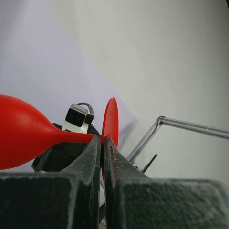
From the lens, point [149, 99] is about 48.4in away.
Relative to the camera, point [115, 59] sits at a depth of 40.8in.
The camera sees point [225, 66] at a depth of 65.5in.
